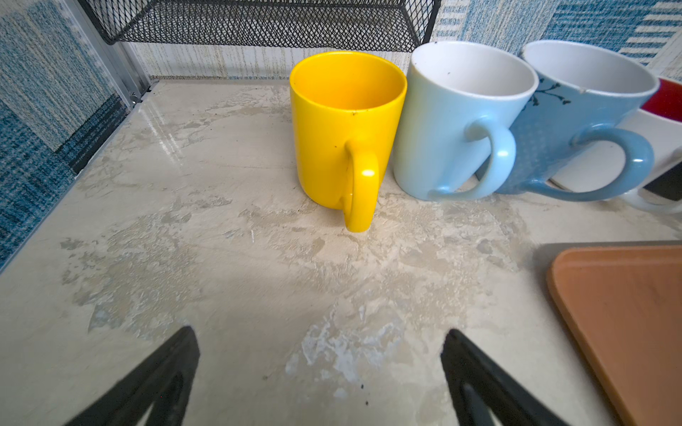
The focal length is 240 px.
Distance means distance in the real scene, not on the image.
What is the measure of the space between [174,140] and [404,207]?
26.3 centimetres

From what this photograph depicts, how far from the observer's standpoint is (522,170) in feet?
0.66

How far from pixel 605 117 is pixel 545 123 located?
0.03 m

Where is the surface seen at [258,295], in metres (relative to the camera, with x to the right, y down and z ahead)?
(-0.050, 0.061, 0.173)

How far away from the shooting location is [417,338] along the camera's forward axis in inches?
6.23

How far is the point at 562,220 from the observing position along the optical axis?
0.710ft

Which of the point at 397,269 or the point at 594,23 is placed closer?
the point at 397,269

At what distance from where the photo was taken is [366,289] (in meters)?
0.18

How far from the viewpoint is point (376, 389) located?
142 mm

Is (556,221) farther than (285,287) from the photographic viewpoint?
Yes

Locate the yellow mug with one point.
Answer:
[343,129]

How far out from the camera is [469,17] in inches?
13.73

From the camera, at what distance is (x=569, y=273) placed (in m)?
0.18

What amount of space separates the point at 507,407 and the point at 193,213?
23.1 cm

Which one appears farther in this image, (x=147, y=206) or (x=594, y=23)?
(x=594, y=23)

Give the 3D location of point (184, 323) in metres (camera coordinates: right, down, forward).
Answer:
(-0.096, 0.075, 0.161)

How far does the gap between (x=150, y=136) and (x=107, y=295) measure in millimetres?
181

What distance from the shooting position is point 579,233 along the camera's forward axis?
0.684 feet
